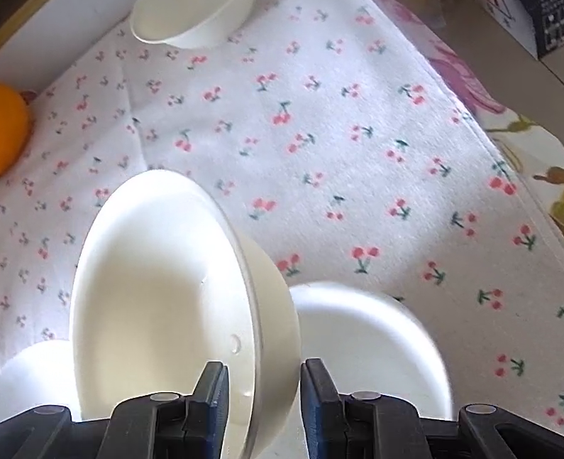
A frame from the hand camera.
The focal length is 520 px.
The large cream bowl located at x=157, y=295 or the wide white plate located at x=15, y=387: which one is nearer the camera?
The large cream bowl is closer.
Quick one: depth of point x=541, y=188?
24.1 centimeters from the camera.
Estimate the distance between the camera and point x=511, y=11.
59.0 centimeters or so.
What's the camera depth reading for point x=408, y=118?
That's 28.9 centimeters.
Am I right that point x=382, y=203 is closer to the camera than point x=56, y=85, or not?
yes
